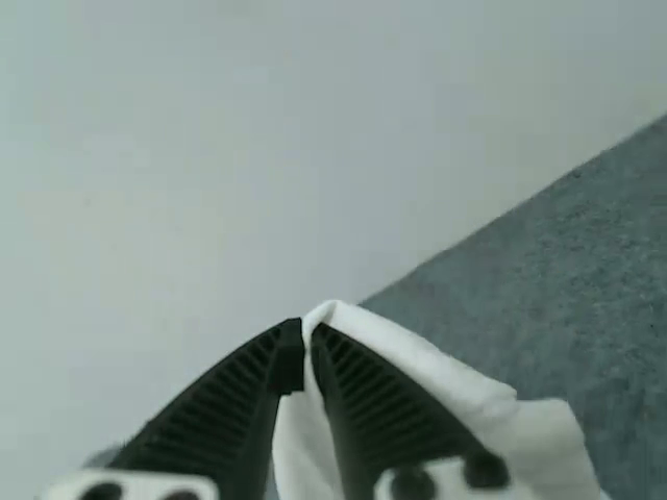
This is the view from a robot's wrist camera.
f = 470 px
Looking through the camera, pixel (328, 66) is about 35.1 cm away.
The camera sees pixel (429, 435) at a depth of 8.5 cm.
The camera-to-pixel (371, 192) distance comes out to 42.1 cm.
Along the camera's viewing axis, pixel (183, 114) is 35.7 cm out.
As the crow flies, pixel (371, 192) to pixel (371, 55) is 11.6 cm.
